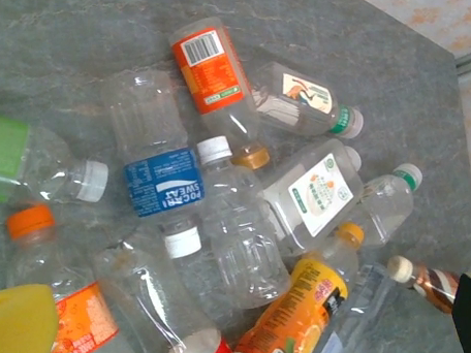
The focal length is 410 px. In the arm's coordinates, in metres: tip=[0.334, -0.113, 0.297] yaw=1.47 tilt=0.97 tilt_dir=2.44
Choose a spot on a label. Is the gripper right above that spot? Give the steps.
Label: at (320, 194)
Going straight down, the gripper lands at: (20, 278)
Error right in the image ≈ 0.277 m
Error up in the image ≈ 0.083 m
Image right, in the arm's axes = (cos(yaw), sin(yaw)) = (cos(1.47), sin(1.47)) = (0.101, 0.995)
Image up, in the arm's axes = (-sin(yaw), cos(yaw)) = (-0.995, 0.101)
Move = error right · image right + error up · image up = 0.277 · (0.101, 0.995) + 0.083 · (-0.995, 0.101) = (-0.055, 0.284) m
New position = tip + move = (0.334, -0.113) + (-0.055, 0.284) = (0.279, 0.171) m
Distance to move = √((-0.055)² + 0.284²) = 0.289 m
Lined up (within 0.02 m)? 0.289 ≥ 0.02, so no
